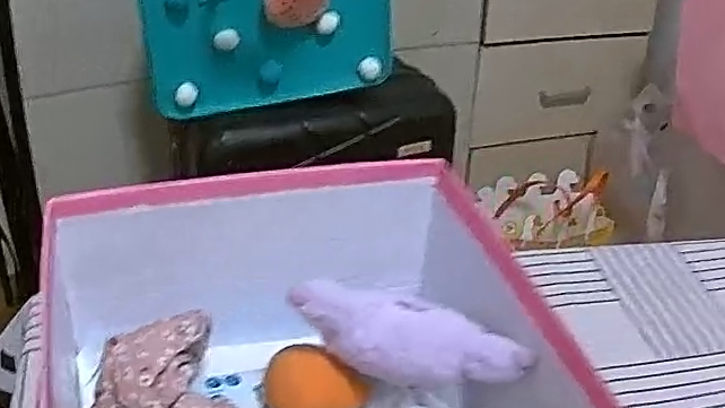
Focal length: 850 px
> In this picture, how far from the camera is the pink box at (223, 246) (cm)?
41.7 centimeters.
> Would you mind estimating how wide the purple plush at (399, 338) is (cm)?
3.7 centimeters.
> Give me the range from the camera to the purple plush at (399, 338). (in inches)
13.9 inches.
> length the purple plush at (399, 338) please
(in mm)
98 millimeters.
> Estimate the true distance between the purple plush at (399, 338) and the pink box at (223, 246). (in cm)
11.1 centimeters.
